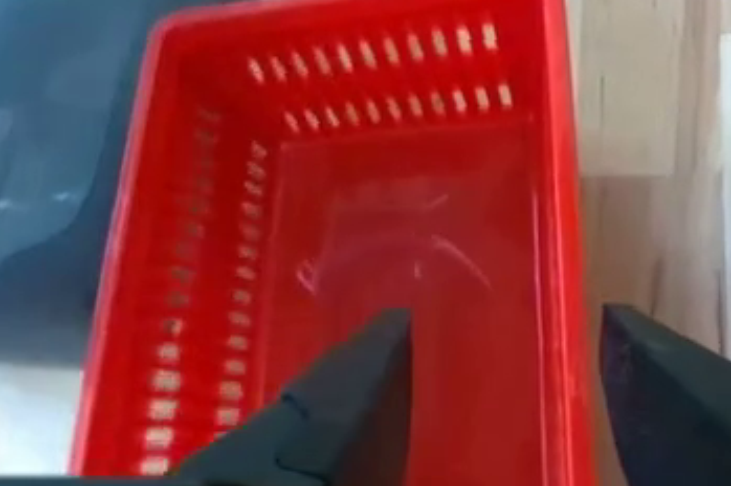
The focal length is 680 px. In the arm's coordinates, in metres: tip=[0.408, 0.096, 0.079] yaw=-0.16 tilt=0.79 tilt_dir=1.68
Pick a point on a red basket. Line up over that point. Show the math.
Red basket: pixel (388, 216)
Where the gripper would land: (572, 409)
Offset right in the image: about -0.052 m
Offset up in the image: about 0.061 m
Image right, in the arm's axes = (cos(yaw), sin(yaw)) = (cos(-0.16), sin(-0.16)) = (0.987, -0.159)
Image up, in the arm's axes = (-sin(yaw), cos(yaw)) = (0.159, 0.987)
Move = offset right * image right + offset up * image up = -0.052 * (0.987, -0.159) + 0.061 * (0.159, 0.987) = (-0.042, 0.068) m
Target = tip + move = (0.408, 0.096) + (-0.042, 0.068) = (0.366, 0.164) m
Length of the move = sqrt((-0.042)^2 + 0.068^2) = 0.080 m
Lined up to begin with (within 0.02 m)? 0.080 >= 0.02, so no
